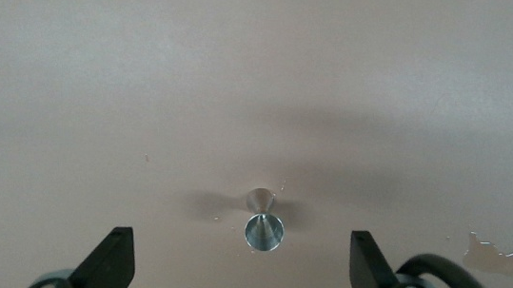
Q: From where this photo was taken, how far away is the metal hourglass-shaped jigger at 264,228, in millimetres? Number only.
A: 470
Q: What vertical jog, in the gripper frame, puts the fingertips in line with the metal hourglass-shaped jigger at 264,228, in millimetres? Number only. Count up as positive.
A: -116
